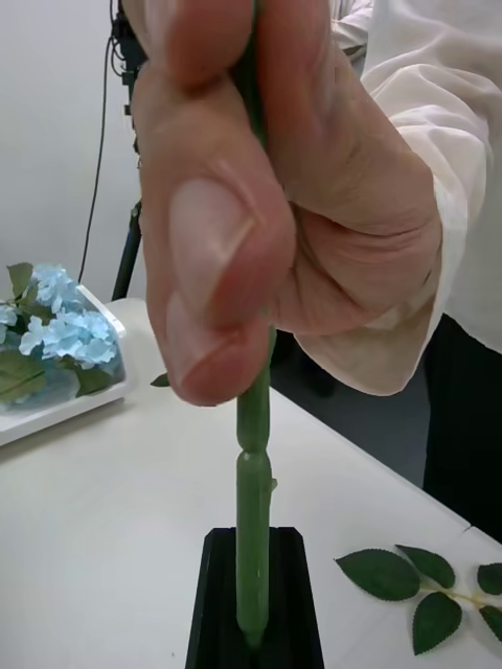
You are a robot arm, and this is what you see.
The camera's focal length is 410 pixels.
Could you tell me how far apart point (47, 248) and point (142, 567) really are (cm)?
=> 182 cm
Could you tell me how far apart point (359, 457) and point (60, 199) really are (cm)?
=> 183 cm
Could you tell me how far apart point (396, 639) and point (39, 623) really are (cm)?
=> 32 cm
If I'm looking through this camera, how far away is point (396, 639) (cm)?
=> 34 cm
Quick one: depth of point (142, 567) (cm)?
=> 41 cm
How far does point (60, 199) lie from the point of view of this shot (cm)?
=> 185 cm
